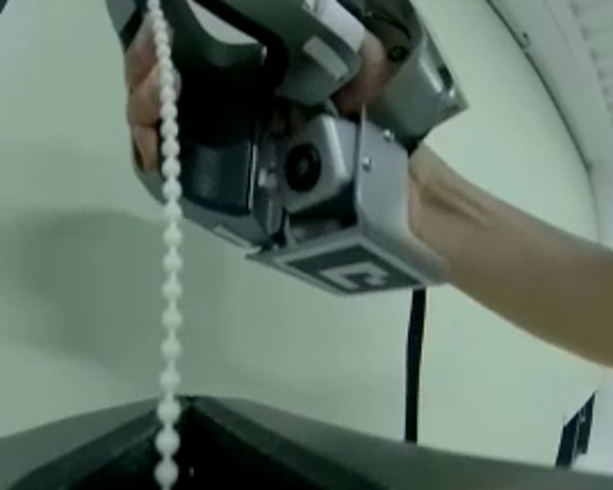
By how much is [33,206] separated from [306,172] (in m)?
0.163

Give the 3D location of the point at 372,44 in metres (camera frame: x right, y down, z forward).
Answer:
(0.032, -0.084, 0.139)

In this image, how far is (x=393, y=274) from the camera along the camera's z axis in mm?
148

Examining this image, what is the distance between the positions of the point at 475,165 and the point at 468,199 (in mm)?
476

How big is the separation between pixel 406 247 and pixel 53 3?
28.7 cm

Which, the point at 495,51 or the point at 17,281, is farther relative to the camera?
the point at 495,51

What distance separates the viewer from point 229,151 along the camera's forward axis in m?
0.142

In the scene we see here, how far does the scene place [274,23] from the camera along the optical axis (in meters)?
0.113

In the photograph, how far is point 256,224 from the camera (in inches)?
5.71

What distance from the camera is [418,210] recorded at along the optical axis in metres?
0.182

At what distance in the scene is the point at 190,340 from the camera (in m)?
0.219

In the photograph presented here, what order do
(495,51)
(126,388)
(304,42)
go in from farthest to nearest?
(495,51), (126,388), (304,42)

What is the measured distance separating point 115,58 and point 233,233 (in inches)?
7.04

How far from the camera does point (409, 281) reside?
0.499ft

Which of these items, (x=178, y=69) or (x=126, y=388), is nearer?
(x=178, y=69)

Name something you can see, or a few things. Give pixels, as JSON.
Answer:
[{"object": "white beaded cord", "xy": [172, 260]}]

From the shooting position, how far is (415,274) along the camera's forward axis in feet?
0.474

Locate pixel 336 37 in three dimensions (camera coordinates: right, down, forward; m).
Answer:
(0.015, -0.079, 0.124)
